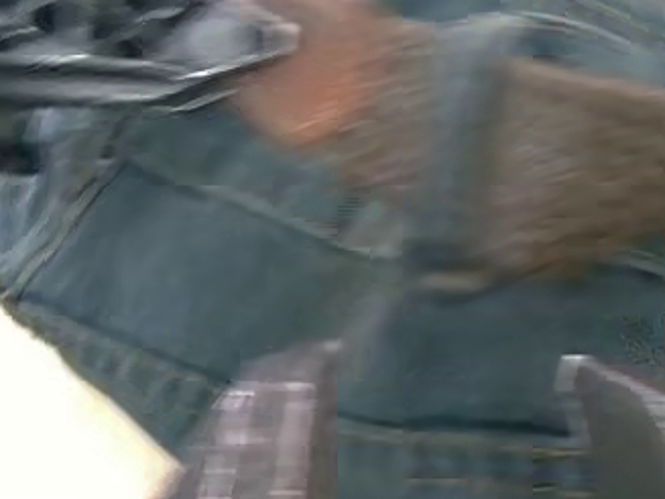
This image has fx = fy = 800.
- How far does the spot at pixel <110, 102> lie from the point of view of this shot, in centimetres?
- 17.5 cm
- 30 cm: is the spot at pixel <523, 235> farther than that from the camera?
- nope
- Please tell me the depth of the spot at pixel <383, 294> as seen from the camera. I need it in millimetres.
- 194 mm
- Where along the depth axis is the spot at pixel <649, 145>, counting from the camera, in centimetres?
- 12.8 cm
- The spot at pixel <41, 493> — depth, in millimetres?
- 217 mm
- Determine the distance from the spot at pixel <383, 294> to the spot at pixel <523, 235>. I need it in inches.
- 2.5 in
